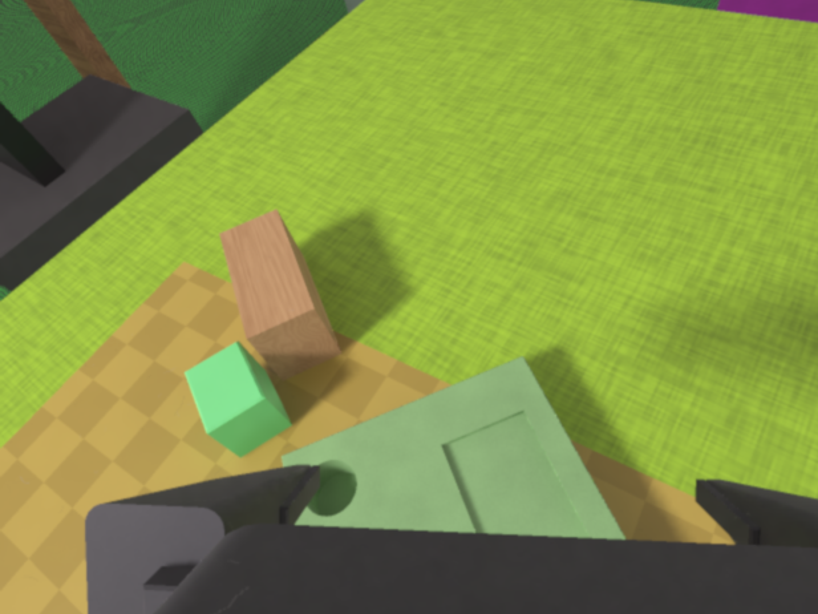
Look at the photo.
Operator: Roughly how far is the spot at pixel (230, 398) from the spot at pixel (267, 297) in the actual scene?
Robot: 5.6 centimeters
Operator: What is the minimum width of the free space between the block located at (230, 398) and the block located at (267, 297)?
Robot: 0.6 centimeters
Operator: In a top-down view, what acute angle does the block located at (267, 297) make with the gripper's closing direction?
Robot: 63°
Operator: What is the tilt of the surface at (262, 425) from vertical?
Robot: 0°
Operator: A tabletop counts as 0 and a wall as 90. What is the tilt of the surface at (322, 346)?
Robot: 90°
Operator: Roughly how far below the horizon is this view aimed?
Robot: 53°
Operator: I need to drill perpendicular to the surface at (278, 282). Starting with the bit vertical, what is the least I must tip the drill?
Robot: 0°
